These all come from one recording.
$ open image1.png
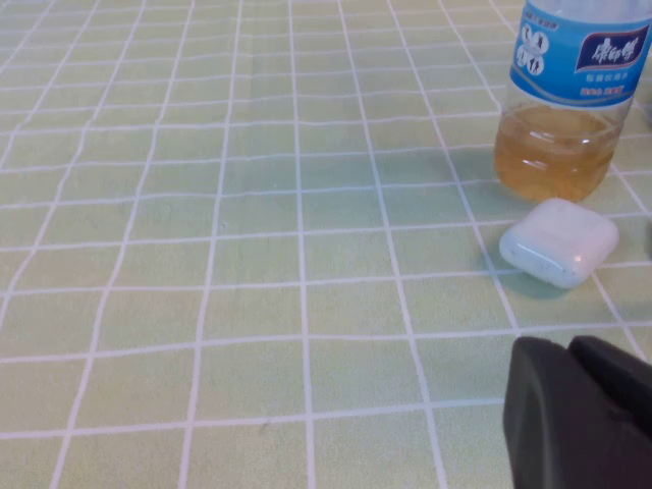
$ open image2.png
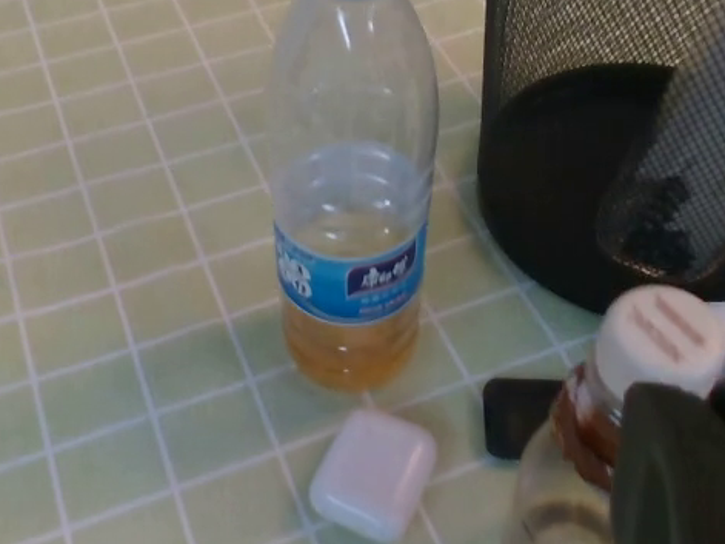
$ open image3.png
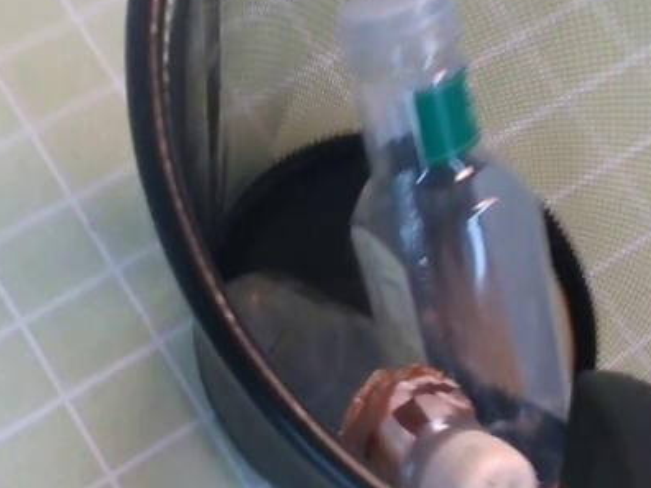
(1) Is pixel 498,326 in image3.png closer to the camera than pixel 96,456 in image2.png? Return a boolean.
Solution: True
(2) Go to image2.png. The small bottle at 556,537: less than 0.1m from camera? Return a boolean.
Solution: False
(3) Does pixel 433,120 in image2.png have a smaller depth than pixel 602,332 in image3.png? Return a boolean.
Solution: True
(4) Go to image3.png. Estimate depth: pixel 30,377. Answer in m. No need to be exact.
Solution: Approximately 0.44m.
